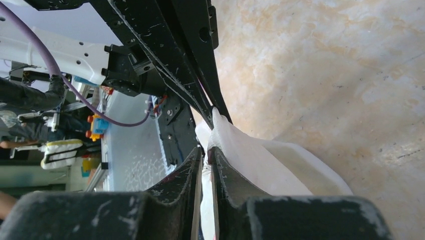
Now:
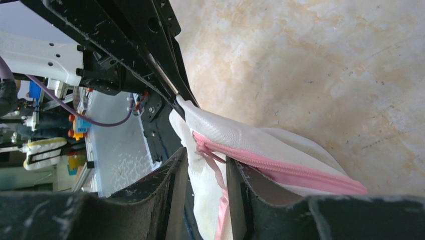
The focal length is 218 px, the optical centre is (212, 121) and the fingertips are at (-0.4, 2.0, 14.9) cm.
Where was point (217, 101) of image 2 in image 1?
[238, 105]
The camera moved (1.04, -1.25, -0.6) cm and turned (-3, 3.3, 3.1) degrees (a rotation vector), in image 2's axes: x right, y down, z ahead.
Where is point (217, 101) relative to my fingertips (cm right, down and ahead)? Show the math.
Same point in image 1: (238, 105)
Lens distortion: small
With the camera's turn undone = (238, 105) rotated by (3, -3.3, -3.1) degrees = (224, 93)
Disparity in y = 93 - 101 = -8 px, too small to triangulate
Estimated depth ~ 34.5 cm
Right of the camera = (x - centre x) * depth / focal length = (217 - 212) * 34.5 / 218 = 0.8 cm
Down from the camera = (y - centre y) * depth / focal length = (101 - 121) * 34.5 / 218 = -3.2 cm
Offset = (right, down, depth) - fingertips = (0.8, -3.2, 34.5) - (-0.4, 2.0, 14.9) = (1.2, -5.2, 19.6) cm
Would the fingertips close on that exact spot? no
